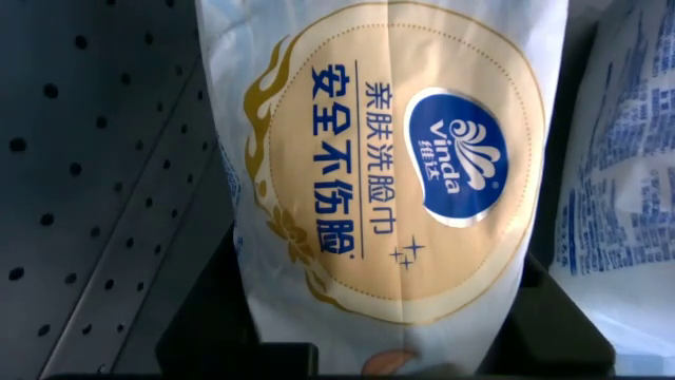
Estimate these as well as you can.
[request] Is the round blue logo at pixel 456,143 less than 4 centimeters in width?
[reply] yes
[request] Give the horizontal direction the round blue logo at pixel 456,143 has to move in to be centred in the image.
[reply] left
